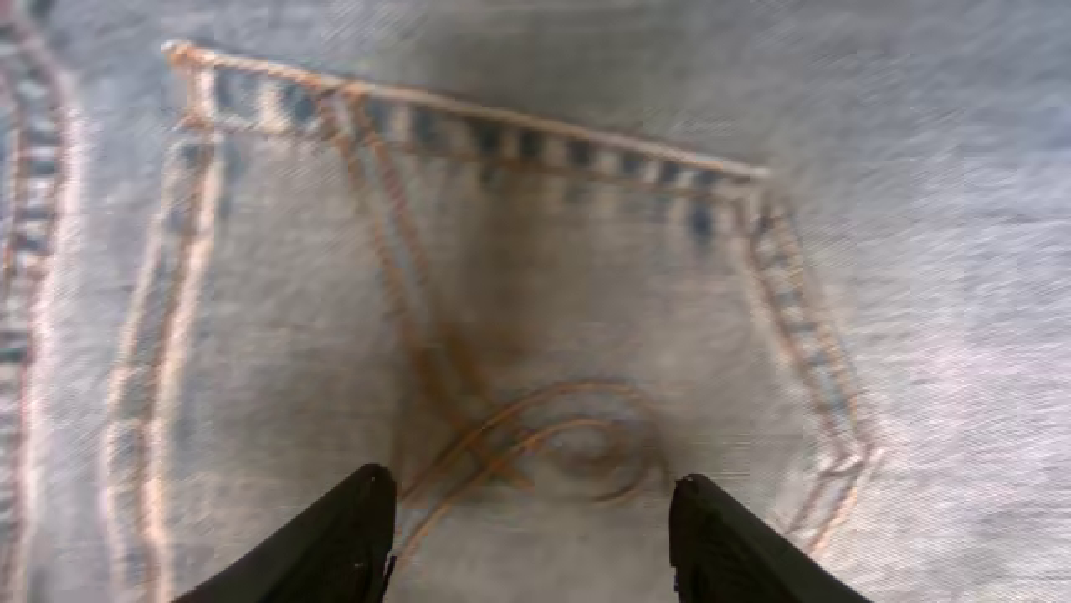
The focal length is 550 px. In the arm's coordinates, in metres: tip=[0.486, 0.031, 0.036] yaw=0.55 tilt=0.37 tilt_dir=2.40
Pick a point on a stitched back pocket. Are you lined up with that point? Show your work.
Stitched back pocket: at (501, 319)
Where the gripper would land: (534, 481)
Offset right in the picture ≈ -0.007 m
Offset up in the picture ≈ 0.030 m
Picture right, in the arm's axes = (cos(yaw), sin(yaw)) = (cos(0.55), sin(0.55)) = (0.853, 0.523)
Picture up, in the arm's axes = (-sin(yaw), cos(yaw)) = (-0.523, 0.853)
Move = offset right · picture right + offset up · picture up = -0.007 · (0.853, 0.523) + 0.030 · (-0.523, 0.853) = (-0.022, 0.022) m
Goal = tip + move = (0.486, 0.031) + (-0.022, 0.022) = (0.464, 0.053) m
Length of the move = √((-0.022)² + 0.022²) = 0.031 m
Lined up (within 0.02 m)? 0.031 ≥ 0.02, so no
